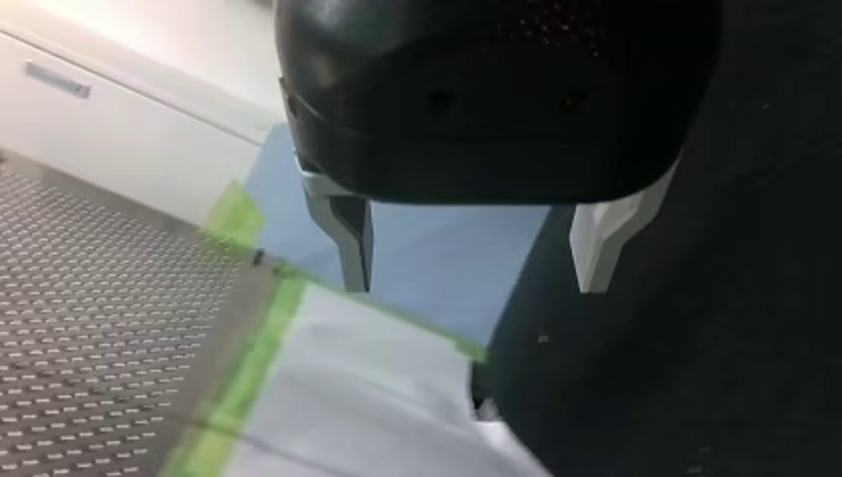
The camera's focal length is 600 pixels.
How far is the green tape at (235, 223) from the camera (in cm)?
84.7
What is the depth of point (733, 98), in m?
0.595
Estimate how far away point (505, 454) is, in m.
0.745
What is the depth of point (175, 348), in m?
0.590
